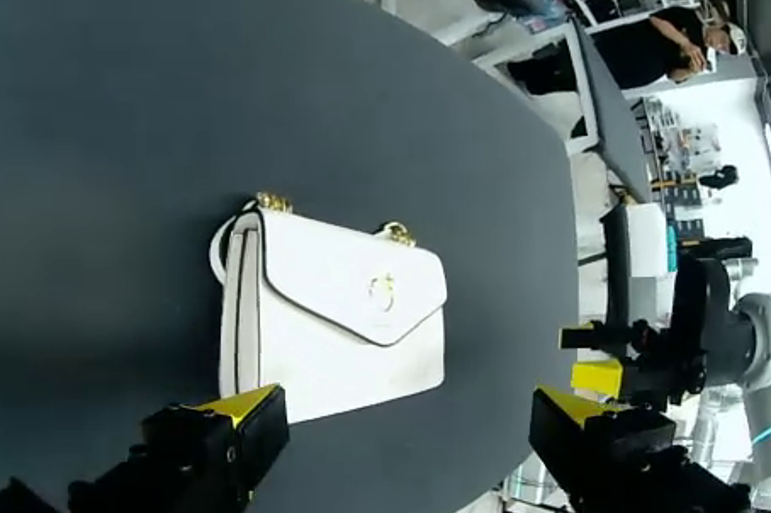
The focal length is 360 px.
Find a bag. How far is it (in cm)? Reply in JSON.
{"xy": [325, 311], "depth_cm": 22.1}
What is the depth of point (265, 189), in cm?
27.7
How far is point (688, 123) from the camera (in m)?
3.975
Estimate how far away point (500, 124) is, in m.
0.559
